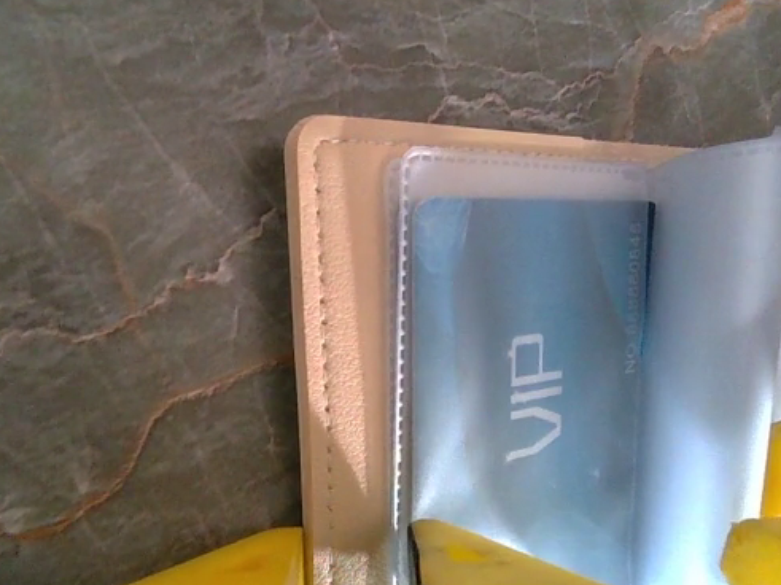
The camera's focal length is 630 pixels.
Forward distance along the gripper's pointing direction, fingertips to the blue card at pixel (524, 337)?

2.1 centimetres

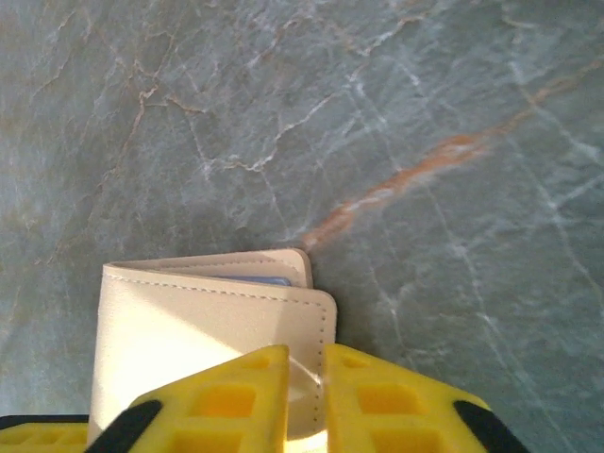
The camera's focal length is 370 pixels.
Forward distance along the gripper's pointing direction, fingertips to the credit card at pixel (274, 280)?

1.9 centimetres

